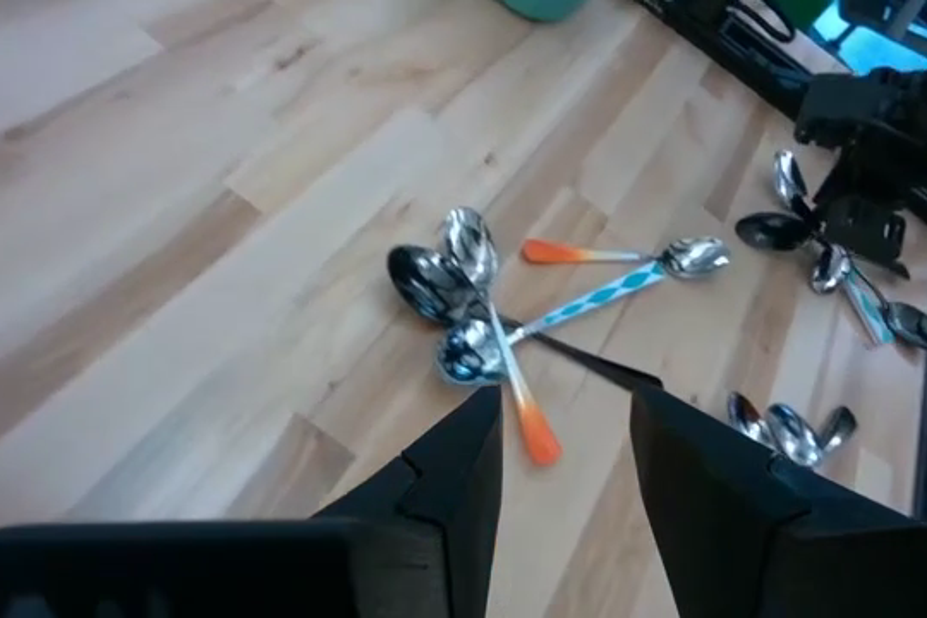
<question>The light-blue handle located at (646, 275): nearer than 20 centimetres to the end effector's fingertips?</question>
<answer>No.</answer>
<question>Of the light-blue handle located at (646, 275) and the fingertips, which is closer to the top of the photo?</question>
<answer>The light-blue handle located at (646, 275).</answer>
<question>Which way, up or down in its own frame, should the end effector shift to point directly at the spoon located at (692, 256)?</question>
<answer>Down.</answer>
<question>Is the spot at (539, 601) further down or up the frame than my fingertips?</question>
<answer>Down.</answer>
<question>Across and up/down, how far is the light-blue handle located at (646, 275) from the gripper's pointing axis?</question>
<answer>8.6 centimetres to the right; 6.0 centimetres down.</answer>
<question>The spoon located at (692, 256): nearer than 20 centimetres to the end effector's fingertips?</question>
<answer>No.</answer>
